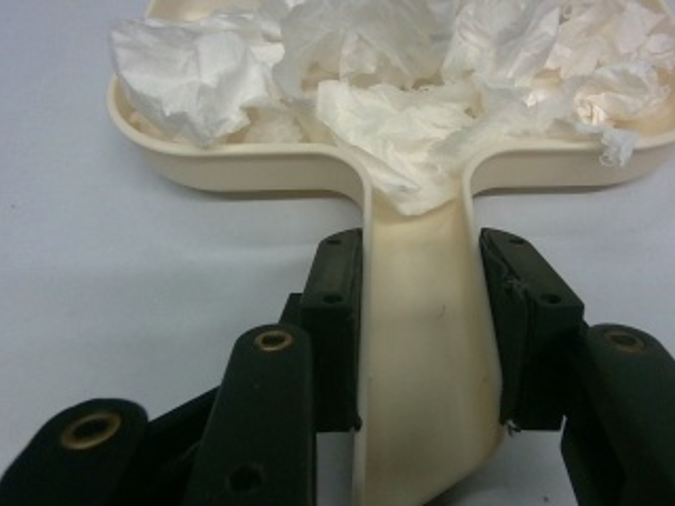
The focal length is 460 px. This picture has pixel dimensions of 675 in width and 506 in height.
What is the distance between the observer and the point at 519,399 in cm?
7.2

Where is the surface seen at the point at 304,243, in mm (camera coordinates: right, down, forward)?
(-9, -3, 133)

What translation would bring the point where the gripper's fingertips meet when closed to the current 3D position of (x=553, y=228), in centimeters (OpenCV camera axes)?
(4.2, -1.4, 1.3)

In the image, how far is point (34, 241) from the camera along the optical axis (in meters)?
0.15

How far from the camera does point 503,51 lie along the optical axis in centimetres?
11.4

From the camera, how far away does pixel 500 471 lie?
0.09 m

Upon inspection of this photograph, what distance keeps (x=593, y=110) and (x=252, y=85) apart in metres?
0.08

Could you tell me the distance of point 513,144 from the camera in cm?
10.2

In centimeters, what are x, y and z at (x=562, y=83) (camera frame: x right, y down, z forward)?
(5.8, -4.4, 11.2)

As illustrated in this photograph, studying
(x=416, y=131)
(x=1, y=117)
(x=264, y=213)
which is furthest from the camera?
(x=1, y=117)

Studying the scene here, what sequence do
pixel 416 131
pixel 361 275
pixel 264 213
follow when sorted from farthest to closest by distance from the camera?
pixel 264 213 → pixel 416 131 → pixel 361 275

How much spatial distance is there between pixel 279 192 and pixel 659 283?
0.356 feet

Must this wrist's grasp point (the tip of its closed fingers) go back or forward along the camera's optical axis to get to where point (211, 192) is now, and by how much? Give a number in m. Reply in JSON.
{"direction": "forward", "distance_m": 0.034}

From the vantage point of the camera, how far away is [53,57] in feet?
0.64

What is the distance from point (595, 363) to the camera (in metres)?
0.06

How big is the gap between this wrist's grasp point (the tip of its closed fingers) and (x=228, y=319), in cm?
5.1

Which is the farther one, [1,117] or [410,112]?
[1,117]

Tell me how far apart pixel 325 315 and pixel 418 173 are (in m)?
0.05

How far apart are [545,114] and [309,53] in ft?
0.20

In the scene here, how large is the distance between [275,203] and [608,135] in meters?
0.09

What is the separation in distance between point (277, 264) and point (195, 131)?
0.04 meters

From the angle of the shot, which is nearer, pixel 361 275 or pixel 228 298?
pixel 361 275

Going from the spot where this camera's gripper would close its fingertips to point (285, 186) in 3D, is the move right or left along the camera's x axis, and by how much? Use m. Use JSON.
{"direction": "left", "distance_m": 0.033}

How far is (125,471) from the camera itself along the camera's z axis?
5.3 cm

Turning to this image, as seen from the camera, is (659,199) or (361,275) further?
(659,199)

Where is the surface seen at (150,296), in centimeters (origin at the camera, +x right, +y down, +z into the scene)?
(-5.2, 1.2, 13.2)

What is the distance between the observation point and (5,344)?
130mm
